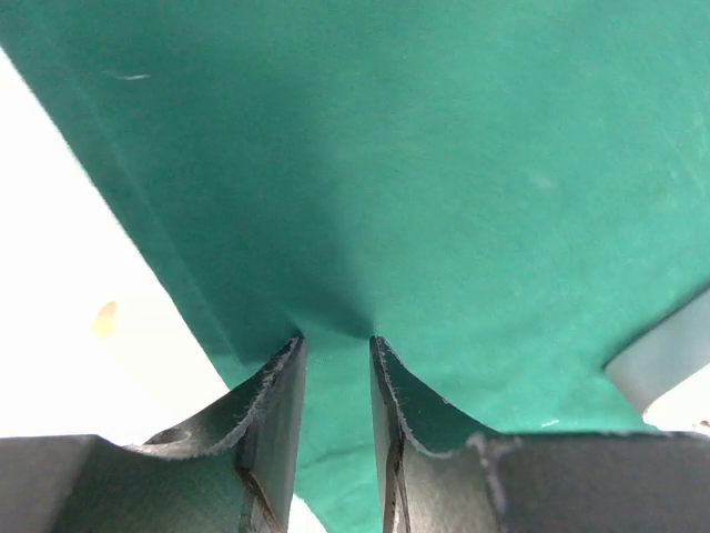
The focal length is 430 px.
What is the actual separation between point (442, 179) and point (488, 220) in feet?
0.077

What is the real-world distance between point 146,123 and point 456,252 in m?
0.088

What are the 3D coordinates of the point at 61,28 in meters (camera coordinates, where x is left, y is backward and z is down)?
(0.053, -0.075, -0.042)

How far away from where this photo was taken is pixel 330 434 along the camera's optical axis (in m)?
0.186

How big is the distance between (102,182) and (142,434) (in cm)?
11.0

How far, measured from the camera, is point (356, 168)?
10.3 centimetres

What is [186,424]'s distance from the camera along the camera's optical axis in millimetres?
78

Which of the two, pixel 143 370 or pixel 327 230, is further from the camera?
pixel 143 370

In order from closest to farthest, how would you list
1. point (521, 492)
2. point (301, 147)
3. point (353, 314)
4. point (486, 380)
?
1. point (521, 492)
2. point (301, 147)
3. point (353, 314)
4. point (486, 380)

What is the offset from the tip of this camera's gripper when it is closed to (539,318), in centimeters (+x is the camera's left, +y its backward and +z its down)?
(-7.6, -1.7, -0.6)

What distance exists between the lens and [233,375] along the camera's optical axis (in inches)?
5.87

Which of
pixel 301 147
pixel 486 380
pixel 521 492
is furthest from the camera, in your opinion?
pixel 486 380

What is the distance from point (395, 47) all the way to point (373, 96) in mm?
10

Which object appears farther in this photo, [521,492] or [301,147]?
[301,147]

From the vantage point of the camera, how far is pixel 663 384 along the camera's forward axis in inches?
7.23

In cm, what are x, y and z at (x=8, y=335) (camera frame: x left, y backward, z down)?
(9.6, -11.6, 1.8)

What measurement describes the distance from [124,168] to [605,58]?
0.111m

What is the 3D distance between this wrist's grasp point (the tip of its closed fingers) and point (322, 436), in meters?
0.061

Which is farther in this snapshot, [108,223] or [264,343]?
[264,343]

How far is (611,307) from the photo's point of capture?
173mm

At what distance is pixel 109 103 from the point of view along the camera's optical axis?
0.083m

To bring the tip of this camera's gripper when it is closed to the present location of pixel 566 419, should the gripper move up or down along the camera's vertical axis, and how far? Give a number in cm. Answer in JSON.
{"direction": "down", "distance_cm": 5.8}

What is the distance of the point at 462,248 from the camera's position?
13.0cm

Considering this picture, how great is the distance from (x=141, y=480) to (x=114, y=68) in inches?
2.91

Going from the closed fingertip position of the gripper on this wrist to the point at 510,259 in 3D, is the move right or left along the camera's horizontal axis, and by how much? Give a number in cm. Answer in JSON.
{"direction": "right", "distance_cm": 5.6}

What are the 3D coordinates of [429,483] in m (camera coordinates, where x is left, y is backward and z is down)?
(-0.007, -0.047, 0.023)

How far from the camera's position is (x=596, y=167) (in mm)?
123
